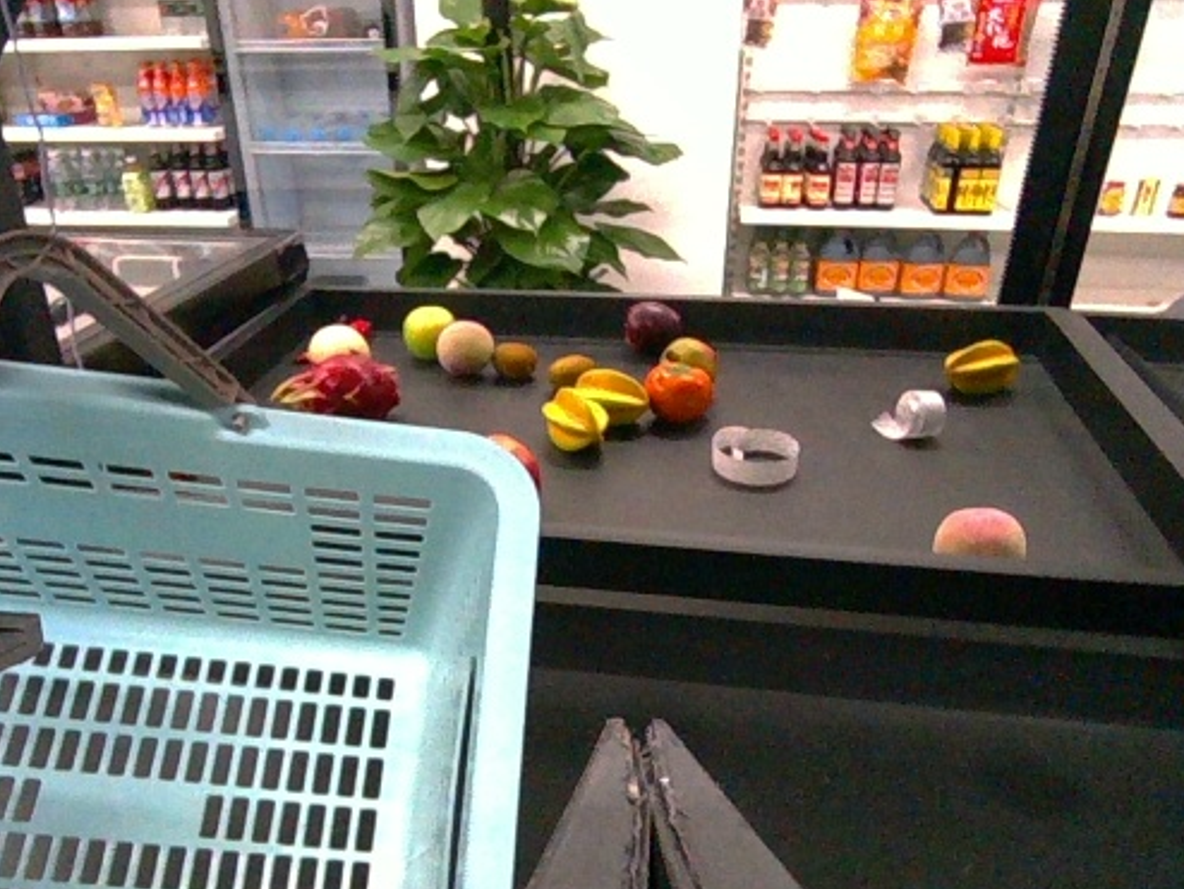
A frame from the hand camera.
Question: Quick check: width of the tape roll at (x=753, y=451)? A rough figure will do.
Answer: Roughly 100 mm

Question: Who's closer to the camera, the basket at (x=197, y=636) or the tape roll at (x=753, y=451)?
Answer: The basket

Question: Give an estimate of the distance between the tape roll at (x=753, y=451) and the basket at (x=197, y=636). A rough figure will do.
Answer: Roughly 728 mm

